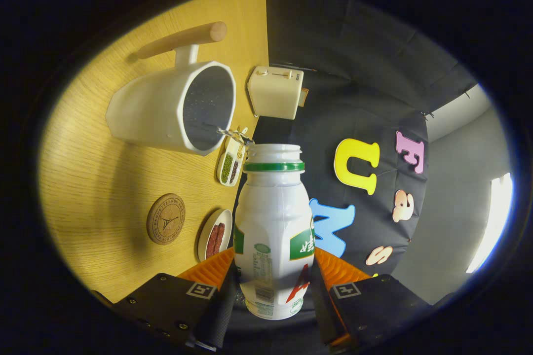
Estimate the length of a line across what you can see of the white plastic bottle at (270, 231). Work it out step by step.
True size ≈ 5.2 cm
Opposite edges: (233, 231), (313, 231)
Apparent size = 313 - 233 = 80 px
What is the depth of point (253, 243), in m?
0.093
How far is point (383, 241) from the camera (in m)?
0.842
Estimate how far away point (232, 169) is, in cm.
49.6
